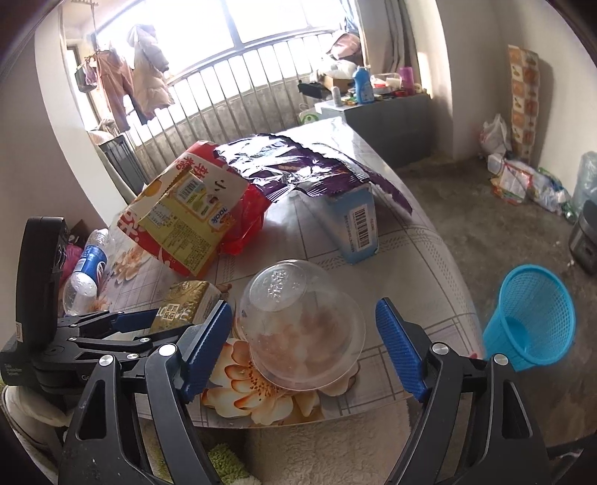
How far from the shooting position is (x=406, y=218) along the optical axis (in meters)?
0.22

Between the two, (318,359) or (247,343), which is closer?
(318,359)

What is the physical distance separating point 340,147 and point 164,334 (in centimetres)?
37.3

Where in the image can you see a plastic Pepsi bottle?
[86, 276]

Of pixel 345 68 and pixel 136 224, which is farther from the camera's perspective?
pixel 345 68

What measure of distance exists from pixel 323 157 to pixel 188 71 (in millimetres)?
2355

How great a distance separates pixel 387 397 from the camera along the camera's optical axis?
4.32 inches

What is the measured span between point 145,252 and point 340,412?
35.9 centimetres

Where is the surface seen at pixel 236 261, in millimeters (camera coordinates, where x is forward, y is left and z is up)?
(234, 73, -17)

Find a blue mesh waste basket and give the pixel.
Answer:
(530, 317)

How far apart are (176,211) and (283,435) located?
240 millimetres

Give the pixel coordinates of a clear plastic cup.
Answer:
[302,325]

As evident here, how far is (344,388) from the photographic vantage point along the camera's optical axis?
0.397 ft

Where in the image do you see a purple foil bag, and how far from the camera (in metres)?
(299, 168), 0.157 metres

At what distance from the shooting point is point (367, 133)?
3.191ft

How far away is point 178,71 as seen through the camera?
4.957ft

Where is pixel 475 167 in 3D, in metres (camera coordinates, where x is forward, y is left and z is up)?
(1.003, -0.982, 0.450)

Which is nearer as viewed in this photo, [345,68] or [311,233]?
[311,233]

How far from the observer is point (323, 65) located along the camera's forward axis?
1.22m

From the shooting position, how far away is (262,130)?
2124 mm

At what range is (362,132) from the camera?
0.96 m
